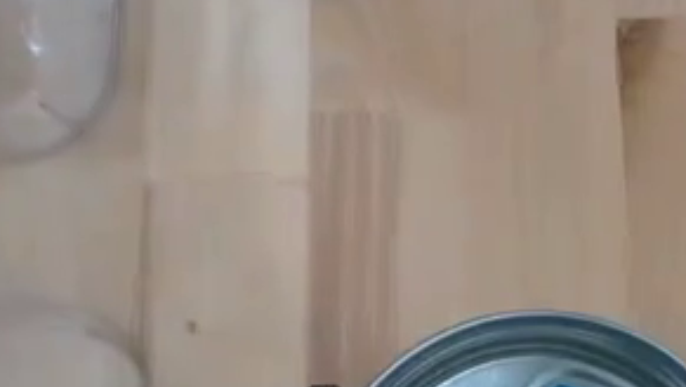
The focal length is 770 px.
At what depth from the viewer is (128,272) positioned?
0.228 m

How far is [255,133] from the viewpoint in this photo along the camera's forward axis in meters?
0.236

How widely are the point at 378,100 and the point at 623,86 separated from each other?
0.247 ft

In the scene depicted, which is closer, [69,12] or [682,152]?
[682,152]

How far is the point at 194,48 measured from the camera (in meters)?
0.245

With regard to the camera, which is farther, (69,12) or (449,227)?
(69,12)

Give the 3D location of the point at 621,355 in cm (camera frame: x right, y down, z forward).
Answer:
(3.3, 1.9, 8.5)

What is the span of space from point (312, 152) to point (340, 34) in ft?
0.125

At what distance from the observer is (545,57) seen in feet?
0.772

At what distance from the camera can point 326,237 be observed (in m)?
0.226

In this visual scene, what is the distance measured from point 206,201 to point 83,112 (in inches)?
1.78

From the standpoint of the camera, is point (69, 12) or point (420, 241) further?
point (69, 12)

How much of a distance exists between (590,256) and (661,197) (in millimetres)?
29

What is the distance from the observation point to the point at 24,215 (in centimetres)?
23.6

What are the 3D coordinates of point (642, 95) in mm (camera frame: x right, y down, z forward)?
(92, -31, 230)

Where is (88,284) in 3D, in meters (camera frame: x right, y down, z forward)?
(-0.071, 0.026, 0.228)

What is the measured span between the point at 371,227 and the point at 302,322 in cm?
3.4

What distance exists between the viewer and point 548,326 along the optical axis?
0.088 m

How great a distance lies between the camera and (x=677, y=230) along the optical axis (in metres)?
0.217

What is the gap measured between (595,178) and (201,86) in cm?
12.1

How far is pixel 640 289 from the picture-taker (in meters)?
0.213
